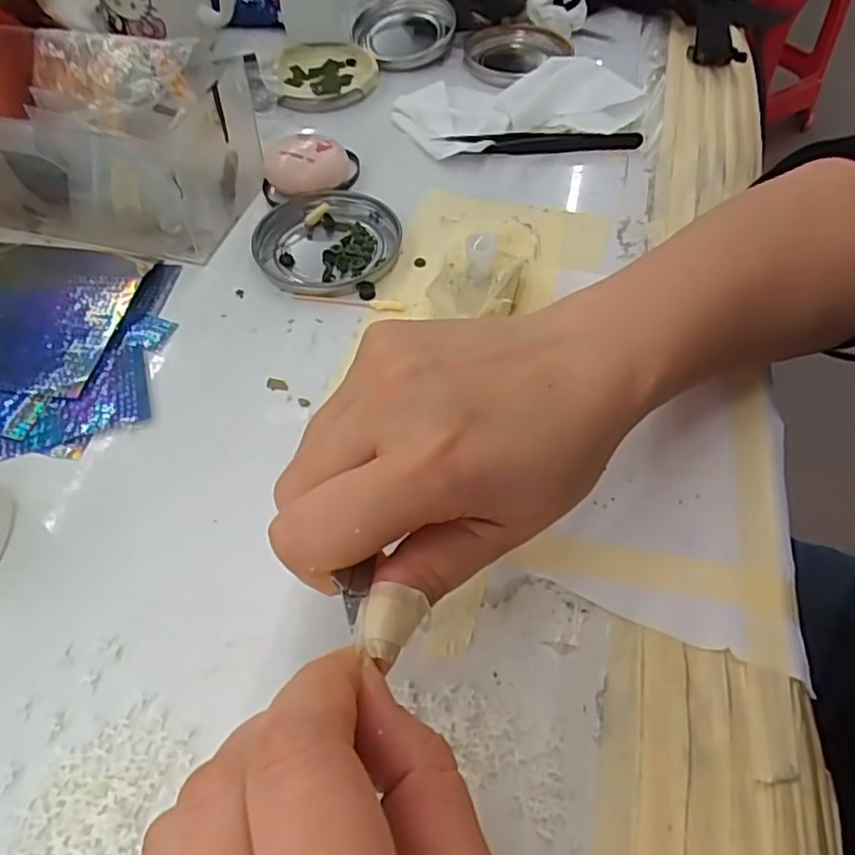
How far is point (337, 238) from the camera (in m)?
0.340
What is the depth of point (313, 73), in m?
0.444
